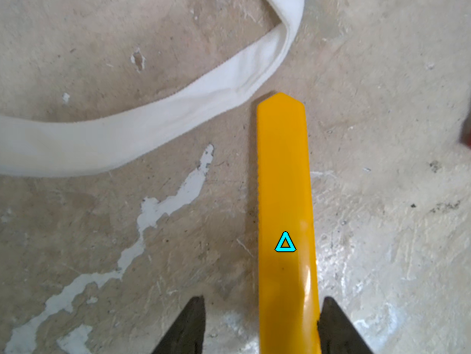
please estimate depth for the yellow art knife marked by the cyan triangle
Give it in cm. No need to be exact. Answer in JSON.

{"estimate_cm": 11}

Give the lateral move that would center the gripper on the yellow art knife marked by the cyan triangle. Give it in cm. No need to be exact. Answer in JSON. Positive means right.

{"right_cm": 1}

